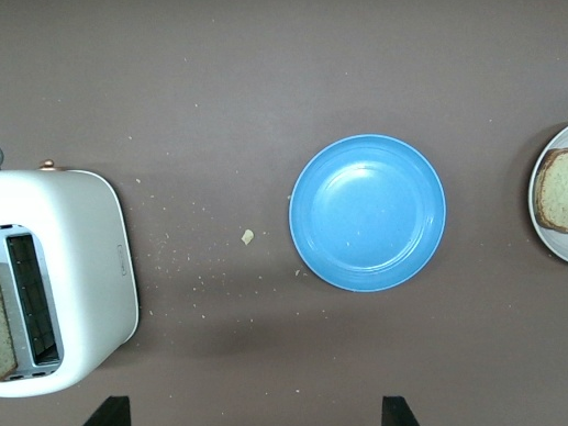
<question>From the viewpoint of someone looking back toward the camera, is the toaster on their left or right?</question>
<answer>Right.</answer>
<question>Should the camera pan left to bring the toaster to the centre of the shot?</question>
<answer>Yes.</answer>
